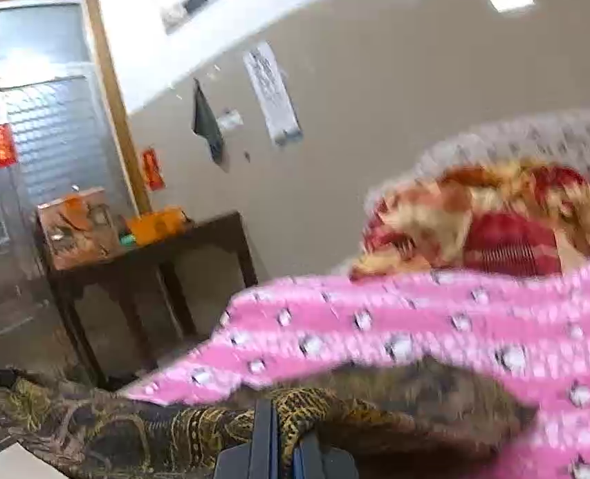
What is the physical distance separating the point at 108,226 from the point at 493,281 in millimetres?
2293

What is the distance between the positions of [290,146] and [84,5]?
7.007ft

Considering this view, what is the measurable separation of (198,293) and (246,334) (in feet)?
6.217

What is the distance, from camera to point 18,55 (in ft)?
7.247

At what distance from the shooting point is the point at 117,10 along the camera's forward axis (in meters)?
2.594

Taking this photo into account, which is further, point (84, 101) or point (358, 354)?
point (84, 101)

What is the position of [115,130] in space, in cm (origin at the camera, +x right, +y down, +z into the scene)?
(-122.9, -78.8, 271.4)

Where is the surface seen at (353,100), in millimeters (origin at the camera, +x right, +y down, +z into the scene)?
(255, -606, 1767)

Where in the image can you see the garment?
[158,432]

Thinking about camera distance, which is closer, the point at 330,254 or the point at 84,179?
the point at 330,254

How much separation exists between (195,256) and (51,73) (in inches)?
64.56

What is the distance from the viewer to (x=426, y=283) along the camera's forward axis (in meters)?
0.861

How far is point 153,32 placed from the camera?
95.21 inches

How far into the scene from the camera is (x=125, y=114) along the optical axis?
2761 mm

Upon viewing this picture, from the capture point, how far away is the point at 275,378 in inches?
28.58

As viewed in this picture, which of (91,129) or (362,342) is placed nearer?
(362,342)

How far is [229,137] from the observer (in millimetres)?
2256

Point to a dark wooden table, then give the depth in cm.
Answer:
(144, 267), 201.8 cm

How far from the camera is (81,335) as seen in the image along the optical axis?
222.5cm
